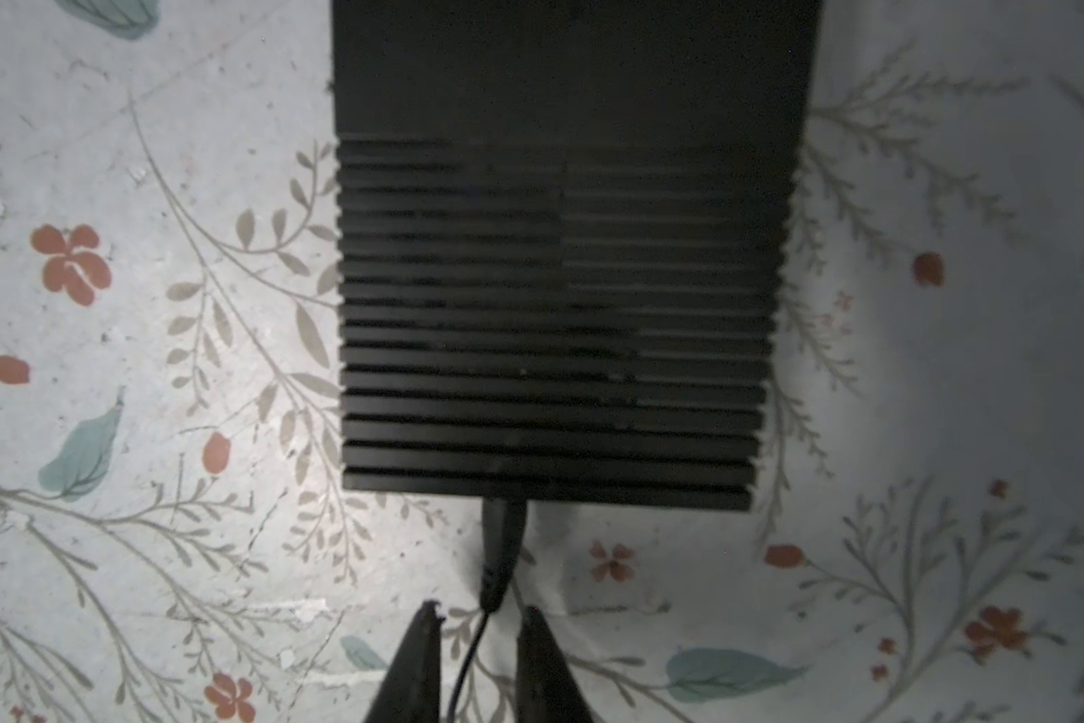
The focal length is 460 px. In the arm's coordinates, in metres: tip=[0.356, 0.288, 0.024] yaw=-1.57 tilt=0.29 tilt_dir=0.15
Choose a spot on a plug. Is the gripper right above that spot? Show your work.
Plug: pixel (503, 537)
Going straight down, the gripper lands at: (475, 593)
Gap right in the image ≈ 0.006 m
Gap up in the image ≈ 0.016 m
Image right, in the arm's axes = (cos(yaw), sin(yaw)) = (cos(-1.57), sin(-1.57)) = (0.001, -1.000)
Image up, in the arm's axes = (-sin(yaw), cos(yaw)) = (1.000, 0.001)
Move = gap right × image right + gap up × image up = 0.006 × (0.001, -1.000) + 0.016 × (1.000, 0.001) = (0.016, -0.006) m
New position = tip + move = (0.356, 0.288) + (0.016, -0.006) = (0.372, 0.282) m
Length of the move = √(0.016² + (-0.006)²) = 0.017 m
Lined up (within 0.02 m)? 0.017 < 0.02, so yes
